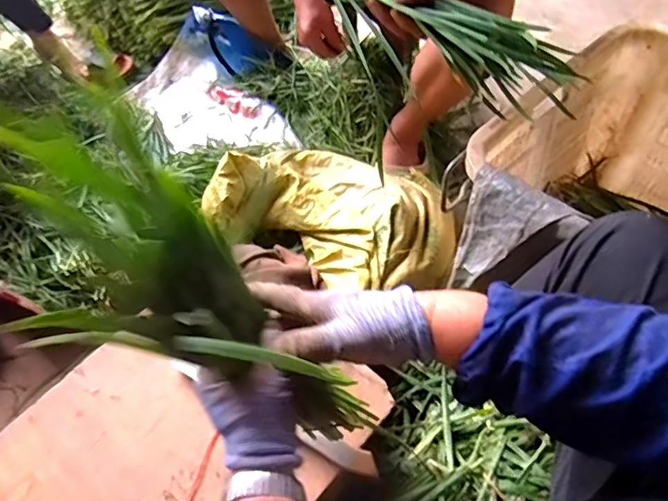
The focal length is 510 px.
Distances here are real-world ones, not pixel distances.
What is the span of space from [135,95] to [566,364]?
53.46 inches

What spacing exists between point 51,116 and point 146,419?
95.8cm

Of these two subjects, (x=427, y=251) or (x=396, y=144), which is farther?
(x=396, y=144)

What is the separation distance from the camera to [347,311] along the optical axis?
0.379 meters

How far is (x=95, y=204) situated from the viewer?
1089mm

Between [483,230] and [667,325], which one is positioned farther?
[483,230]

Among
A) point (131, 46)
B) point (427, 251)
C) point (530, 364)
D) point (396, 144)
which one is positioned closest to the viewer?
point (530, 364)

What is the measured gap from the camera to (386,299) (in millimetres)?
385

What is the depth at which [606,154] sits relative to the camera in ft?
3.411

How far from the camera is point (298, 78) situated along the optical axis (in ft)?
4.184

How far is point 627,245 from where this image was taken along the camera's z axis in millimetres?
475

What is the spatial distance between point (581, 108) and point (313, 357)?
79.0 cm

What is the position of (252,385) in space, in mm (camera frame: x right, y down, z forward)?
(-63, 105, 399)

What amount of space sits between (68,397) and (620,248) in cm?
66.3

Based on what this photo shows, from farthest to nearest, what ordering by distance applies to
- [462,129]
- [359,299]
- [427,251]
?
[462,129]
[427,251]
[359,299]

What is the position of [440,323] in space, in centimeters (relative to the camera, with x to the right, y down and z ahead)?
(7.6, 5.2, 36.8)

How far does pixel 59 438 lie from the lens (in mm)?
635

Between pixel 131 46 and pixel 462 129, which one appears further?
pixel 131 46

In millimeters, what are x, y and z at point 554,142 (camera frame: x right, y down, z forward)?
(403, -198, 939)

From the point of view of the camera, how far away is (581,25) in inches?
60.08

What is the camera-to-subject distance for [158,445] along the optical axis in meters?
0.617

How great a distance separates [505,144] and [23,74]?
121.1cm

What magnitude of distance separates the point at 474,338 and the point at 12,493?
0.579m
